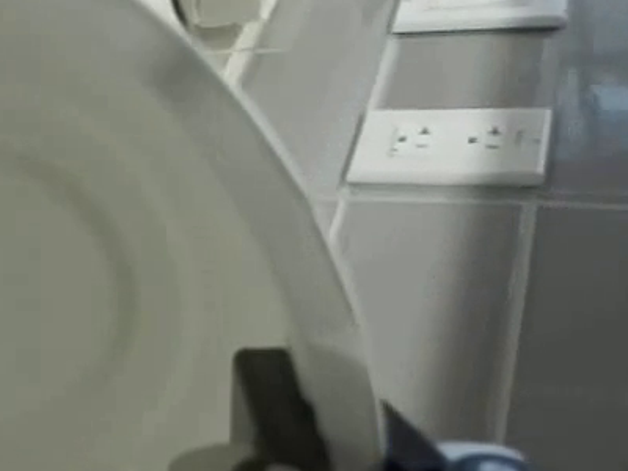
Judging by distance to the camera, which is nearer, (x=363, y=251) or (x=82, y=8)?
(x=82, y=8)

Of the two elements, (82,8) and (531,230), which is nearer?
(82,8)

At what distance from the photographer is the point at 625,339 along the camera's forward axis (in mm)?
608

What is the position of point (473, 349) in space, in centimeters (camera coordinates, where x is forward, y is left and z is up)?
(61.3, -7.9, -5.9)

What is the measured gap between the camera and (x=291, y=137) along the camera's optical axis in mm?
777

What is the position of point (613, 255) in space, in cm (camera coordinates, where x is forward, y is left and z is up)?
(65.5, -15.5, -1.1)

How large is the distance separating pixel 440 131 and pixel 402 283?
0.14 m

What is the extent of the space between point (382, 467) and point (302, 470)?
12mm

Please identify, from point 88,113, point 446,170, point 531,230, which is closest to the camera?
point 88,113

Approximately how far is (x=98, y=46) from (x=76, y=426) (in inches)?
3.58

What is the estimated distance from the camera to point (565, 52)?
0.81m

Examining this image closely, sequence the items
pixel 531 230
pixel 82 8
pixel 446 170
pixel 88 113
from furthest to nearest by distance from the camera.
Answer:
pixel 446 170 > pixel 531 230 > pixel 88 113 > pixel 82 8

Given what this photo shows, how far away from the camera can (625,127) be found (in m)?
0.74

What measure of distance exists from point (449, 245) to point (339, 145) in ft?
0.41

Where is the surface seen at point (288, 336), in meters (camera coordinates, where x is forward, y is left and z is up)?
(0.153, 0.004, -0.013)

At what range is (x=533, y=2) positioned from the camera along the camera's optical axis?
86.2 cm

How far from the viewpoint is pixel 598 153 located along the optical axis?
72.5cm

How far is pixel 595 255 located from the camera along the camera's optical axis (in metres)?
0.66

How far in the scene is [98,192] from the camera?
18.4 cm

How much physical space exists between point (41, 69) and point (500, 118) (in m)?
0.62

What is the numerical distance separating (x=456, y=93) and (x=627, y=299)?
216 mm

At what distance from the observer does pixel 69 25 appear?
0.14 m
